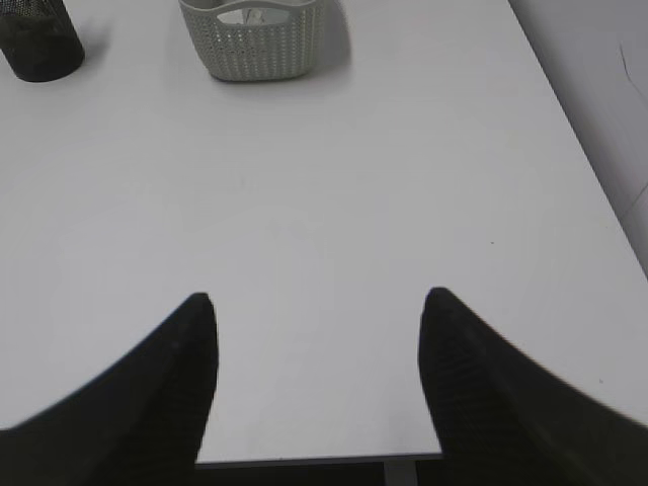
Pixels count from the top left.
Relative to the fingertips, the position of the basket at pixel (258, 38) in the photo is higher.
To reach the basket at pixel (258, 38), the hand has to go left.
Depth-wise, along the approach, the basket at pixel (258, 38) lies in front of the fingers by 42cm.
